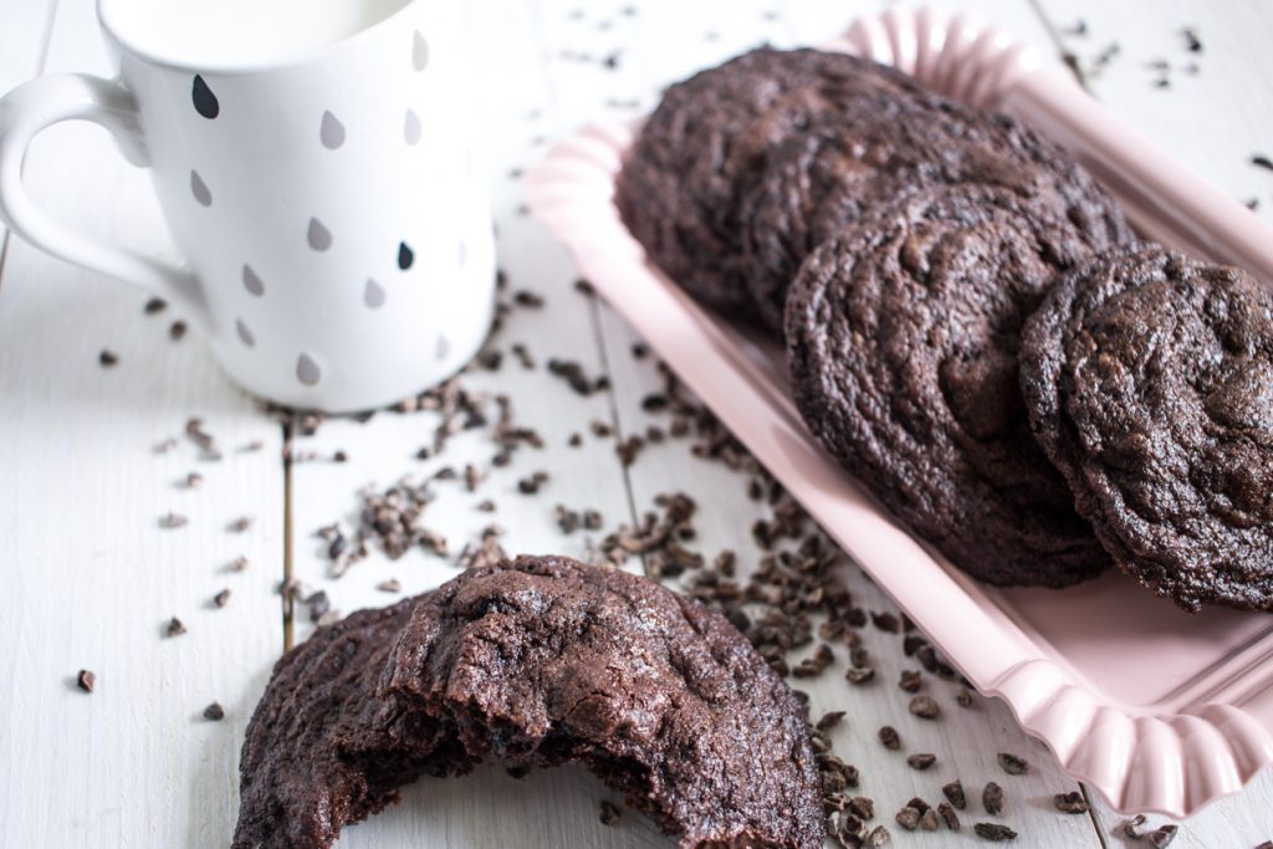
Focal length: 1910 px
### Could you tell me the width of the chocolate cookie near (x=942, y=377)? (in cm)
~7.8 centimetres

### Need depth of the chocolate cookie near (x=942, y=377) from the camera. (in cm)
~37.7 centimetres

